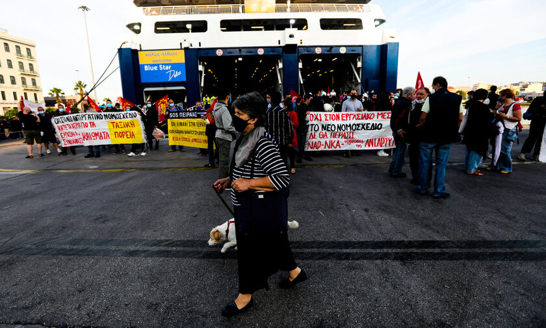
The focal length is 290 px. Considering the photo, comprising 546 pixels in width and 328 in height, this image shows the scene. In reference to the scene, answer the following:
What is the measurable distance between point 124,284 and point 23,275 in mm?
1124

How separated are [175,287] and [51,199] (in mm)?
4393

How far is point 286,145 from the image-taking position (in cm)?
576

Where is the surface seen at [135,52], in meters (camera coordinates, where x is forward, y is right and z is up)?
(15.60, -7.36, 5.95)

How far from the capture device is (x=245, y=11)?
16.7 metres

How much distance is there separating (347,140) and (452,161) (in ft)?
9.21

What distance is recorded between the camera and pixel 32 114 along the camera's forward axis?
9.98 m

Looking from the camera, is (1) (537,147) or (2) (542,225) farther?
(1) (537,147)

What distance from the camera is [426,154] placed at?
502 centimetres

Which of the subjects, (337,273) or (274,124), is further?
(274,124)

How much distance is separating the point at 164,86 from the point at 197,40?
303cm

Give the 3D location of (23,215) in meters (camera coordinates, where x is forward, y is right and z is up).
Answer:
(4.63, -3.96, -0.83)

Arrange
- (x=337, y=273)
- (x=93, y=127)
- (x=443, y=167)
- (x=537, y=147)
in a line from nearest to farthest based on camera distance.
(x=337, y=273) → (x=443, y=167) → (x=537, y=147) → (x=93, y=127)

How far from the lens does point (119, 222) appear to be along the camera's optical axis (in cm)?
423

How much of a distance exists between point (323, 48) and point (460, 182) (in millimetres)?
12232

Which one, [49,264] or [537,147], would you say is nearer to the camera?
[49,264]

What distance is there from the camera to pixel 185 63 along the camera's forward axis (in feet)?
50.6

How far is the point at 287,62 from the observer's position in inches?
630

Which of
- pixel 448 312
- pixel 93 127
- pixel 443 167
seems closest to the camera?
pixel 448 312

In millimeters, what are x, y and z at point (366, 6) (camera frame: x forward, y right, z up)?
(16719, 5354, 9030)

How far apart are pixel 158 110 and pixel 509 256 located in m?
11.5

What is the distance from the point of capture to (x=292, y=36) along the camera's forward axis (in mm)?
15547

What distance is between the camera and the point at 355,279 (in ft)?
8.82
